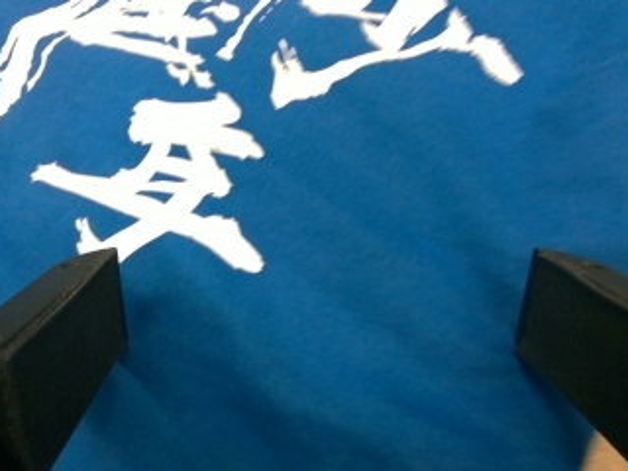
* **lens-to-spot at (108,289) distance (centimetres):** 7.9
* **the spot at (132,438) z distance from camera (centimetres):** 8.0
* **the spot at (434,220) distance to camera (centimetres):** 11.3
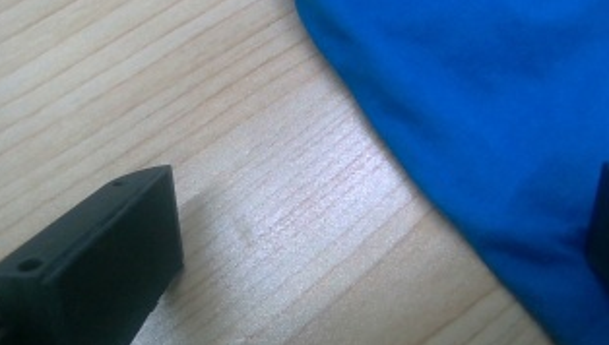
* **lens-to-spot at (97,250) distance (centimetres):** 6.4
* **the spot at (454,49) z distance from camera (centimetres):** 9.6
* **the spot at (480,206) distance to camera (centimetres):** 8.5
